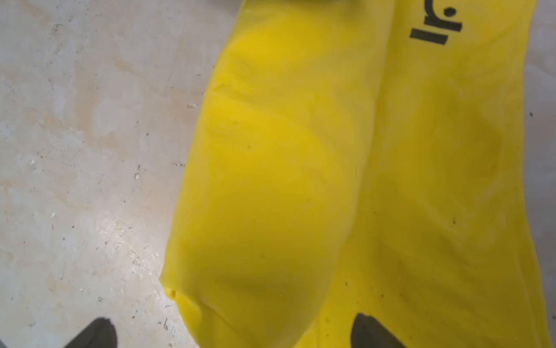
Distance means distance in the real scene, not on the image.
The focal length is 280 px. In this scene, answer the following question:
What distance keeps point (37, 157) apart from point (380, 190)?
25.9cm

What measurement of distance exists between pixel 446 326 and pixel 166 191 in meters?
0.196

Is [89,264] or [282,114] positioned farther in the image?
[89,264]

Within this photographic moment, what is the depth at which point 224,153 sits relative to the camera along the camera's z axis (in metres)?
0.125

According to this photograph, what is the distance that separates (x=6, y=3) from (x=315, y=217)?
29.8 cm

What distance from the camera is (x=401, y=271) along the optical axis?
0.617 ft

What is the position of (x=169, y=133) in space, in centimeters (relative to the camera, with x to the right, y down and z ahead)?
(-8.5, -2.9, 20.1)

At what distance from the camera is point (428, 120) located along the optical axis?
19.8 cm

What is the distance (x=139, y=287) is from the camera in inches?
7.69

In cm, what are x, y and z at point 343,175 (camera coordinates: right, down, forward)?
(2.9, 0.0, 13.4)

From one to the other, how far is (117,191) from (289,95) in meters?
0.152

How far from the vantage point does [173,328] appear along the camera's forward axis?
196 mm

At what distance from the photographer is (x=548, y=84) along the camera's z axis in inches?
8.57

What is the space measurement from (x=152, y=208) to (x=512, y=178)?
239 mm

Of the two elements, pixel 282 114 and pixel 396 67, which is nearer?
pixel 282 114

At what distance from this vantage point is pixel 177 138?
201 millimetres

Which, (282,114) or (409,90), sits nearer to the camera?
(282,114)

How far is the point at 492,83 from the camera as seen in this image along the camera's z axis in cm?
20.1

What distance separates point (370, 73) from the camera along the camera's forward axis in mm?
150

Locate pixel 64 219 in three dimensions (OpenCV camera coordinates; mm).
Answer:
(-167, 33, 193)

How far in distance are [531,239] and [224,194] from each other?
0.189 m
